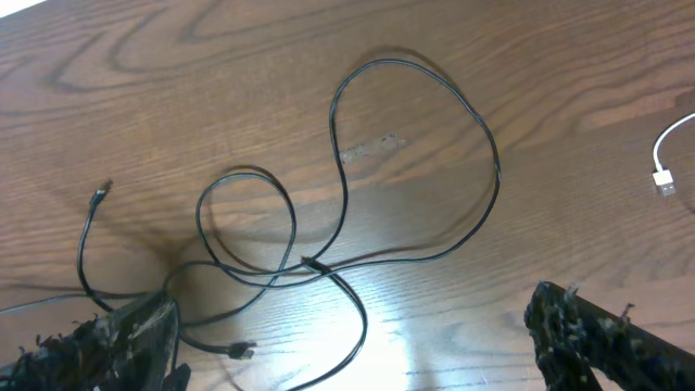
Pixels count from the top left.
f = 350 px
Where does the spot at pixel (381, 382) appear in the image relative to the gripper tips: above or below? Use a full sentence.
In the image, the spot at pixel (381, 382) is below the gripper tips.

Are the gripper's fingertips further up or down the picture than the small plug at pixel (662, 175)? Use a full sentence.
The gripper's fingertips are further down in the picture.

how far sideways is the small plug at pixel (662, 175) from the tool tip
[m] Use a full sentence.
Seen from the wrist camera, the small plug at pixel (662, 175) is offset from the fingertips by 0.342 meters right.

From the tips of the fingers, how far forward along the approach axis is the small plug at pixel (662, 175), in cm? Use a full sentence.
Looking down the gripper's axis, the fingertips are behind the small plug at pixel (662, 175) by 28.3 centimeters.

